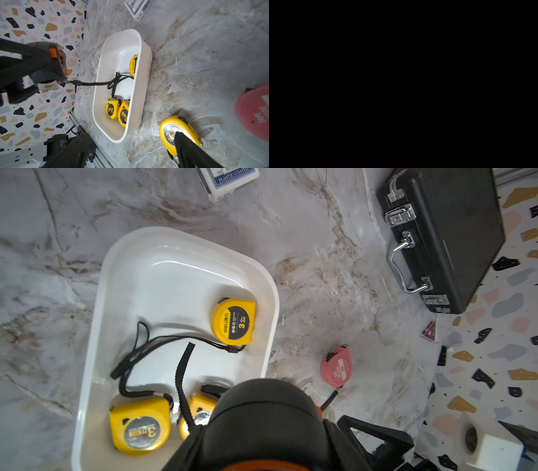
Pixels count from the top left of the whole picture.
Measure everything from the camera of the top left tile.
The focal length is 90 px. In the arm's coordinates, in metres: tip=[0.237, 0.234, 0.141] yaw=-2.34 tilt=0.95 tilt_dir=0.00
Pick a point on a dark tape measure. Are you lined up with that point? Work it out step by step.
Dark tape measure: at (48, 63)
Where the gripper would land, going straight down: (172, 121)
Error right in the image ≈ -0.074 m
Error up in the image ≈ 0.073 m
Image right, in the arm's axes = (cos(yaw), sin(yaw)) = (cos(-2.34), sin(-2.34)) = (-0.696, -0.718)
Image up, in the arm's axes = (-sin(yaw), cos(yaw)) = (0.718, -0.696)
Move = error right * image right + error up * image up = -0.074 * (-0.696, -0.718) + 0.073 * (0.718, -0.696) = (0.104, 0.002) m
New position = tip + move = (0.237, 0.234) + (0.104, 0.002) = (0.341, 0.236) m
Length of the move = sqrt(0.104^2 + 0.002^2) = 0.104 m
Lined up (within 0.02 m)? 0.104 >= 0.02, so no
